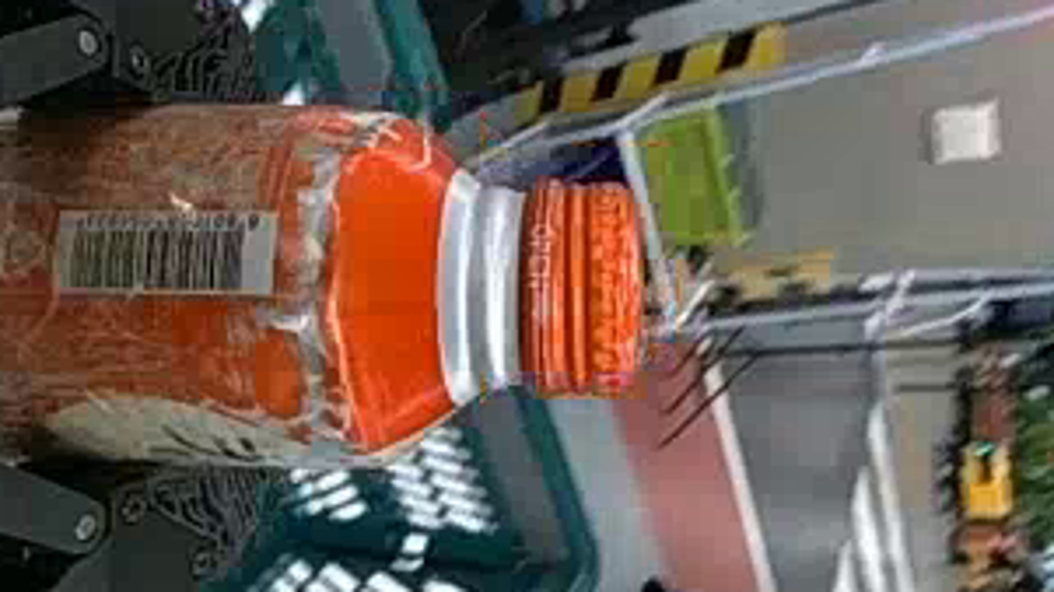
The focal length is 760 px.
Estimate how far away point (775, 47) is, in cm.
189.3
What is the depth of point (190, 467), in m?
0.146
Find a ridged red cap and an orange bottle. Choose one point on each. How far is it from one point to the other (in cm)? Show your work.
Ridged red cap: at (583, 243), depth ≈ 13.5 cm
Orange bottle: at (232, 285), depth ≈ 12.3 cm
Gap in the image plane ≈ 5.8 cm
Depth gap = 13.5 − 12.3 = 1.2 cm
Straight-line distance = √(gap in the image plane² + depth gap²) = √(5.8² + 1.2²) = 5.9 cm
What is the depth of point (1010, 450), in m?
3.905
